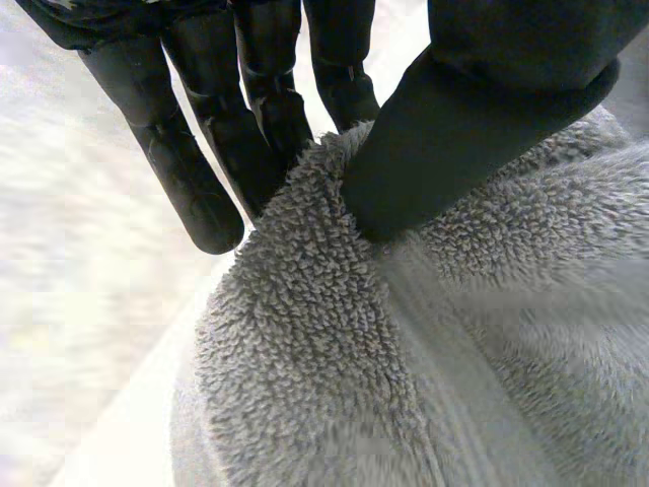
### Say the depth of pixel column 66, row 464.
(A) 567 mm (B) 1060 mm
(A) 567 mm

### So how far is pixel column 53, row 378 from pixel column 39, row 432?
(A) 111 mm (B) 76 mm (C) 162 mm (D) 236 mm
(B) 76 mm

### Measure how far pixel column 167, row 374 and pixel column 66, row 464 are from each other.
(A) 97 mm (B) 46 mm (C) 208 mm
(C) 208 mm

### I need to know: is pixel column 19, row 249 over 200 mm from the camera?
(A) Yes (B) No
(A) Yes

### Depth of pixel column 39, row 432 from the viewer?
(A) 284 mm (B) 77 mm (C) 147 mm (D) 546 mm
(D) 546 mm

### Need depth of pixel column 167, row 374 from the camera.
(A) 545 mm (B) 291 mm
(A) 545 mm

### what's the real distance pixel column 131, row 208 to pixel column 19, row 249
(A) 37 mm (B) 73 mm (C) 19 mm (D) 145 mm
(D) 145 mm

